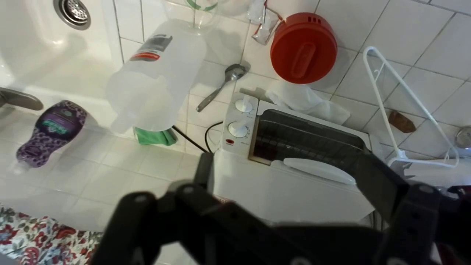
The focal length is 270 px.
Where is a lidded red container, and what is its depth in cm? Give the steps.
Location: (303, 48)
Edge pixels: (293, 82), (316, 14)
Apparent size = √((316 - 293)² + (82 - 14)²) = 72 px
Real size ≈ 12.8 cm
Distance from the camera = focal length · real size / apparent size = 270 · 12.8 / 72 = 48.0 cm
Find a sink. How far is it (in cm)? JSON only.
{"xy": [84, 77], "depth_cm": 85.9}
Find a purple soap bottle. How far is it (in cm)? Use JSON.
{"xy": [55, 126], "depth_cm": 73.6}
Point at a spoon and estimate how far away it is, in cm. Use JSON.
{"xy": [235, 73], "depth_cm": 59.9}
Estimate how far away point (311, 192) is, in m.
0.558
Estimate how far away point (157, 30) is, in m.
0.527
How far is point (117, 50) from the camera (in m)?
0.639
